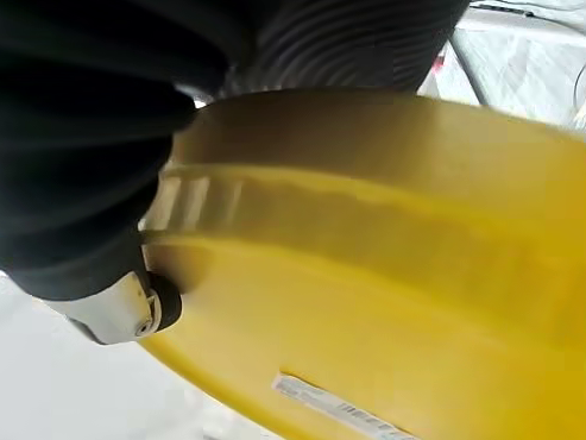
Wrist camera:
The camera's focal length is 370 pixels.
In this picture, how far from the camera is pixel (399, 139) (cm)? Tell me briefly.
The camera sees pixel (399, 139) at a depth of 6.9 cm.

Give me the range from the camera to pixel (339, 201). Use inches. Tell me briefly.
Pixel (339, 201) appears at a camera distance of 2.7 in.

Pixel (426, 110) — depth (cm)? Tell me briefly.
The camera is separated from pixel (426, 110) by 7.0 cm.

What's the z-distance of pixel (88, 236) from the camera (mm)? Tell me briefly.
Pixel (88, 236) sits 59 mm from the camera.

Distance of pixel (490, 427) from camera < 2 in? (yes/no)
no

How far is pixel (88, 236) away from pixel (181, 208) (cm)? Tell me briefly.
The 3D distance between pixel (88, 236) and pixel (181, 208) comes to 2.3 cm.

